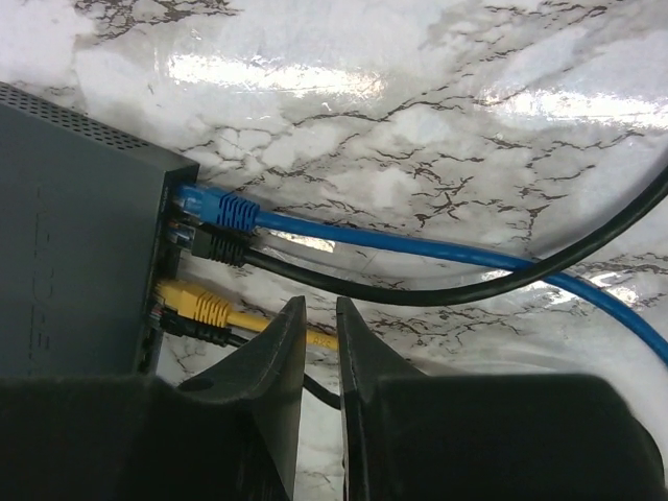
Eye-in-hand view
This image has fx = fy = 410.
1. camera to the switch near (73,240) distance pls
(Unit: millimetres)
171 millimetres
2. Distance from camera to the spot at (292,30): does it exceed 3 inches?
Yes
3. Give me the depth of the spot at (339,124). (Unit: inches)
6.2 inches
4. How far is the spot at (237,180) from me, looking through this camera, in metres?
0.174 metres
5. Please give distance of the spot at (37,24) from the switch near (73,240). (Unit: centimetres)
9.2 centimetres
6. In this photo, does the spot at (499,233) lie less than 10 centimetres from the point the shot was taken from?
No
